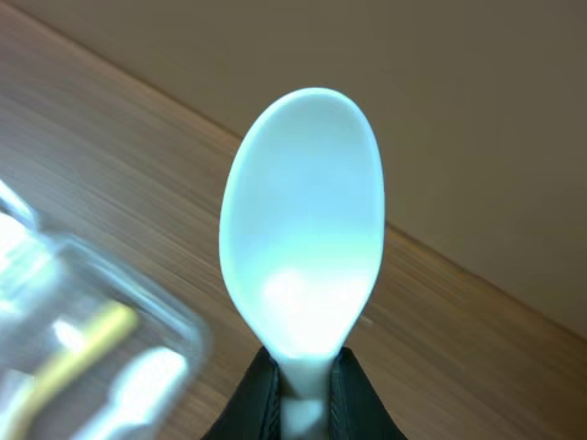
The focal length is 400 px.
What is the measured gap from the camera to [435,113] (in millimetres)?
278

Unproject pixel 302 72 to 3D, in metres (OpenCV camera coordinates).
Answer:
(0.008, -0.117, 0.314)

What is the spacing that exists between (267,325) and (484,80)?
0.724 ft

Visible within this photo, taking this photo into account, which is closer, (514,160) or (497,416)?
(514,160)

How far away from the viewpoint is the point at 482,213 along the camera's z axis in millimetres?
339

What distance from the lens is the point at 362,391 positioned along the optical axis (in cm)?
6.9

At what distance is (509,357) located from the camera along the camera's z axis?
395 millimetres

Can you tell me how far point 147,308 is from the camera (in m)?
0.351

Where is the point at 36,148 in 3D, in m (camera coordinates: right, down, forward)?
(-0.249, -0.069, 0.388)

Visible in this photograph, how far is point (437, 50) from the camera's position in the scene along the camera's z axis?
239 millimetres

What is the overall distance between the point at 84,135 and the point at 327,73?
25.8cm

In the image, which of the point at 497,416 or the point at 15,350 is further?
the point at 497,416

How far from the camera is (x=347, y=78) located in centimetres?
29.5

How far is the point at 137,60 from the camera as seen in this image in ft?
1.374

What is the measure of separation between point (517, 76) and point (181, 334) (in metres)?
0.317

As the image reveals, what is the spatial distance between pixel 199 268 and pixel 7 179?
196 mm

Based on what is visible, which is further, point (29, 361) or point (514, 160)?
point (29, 361)
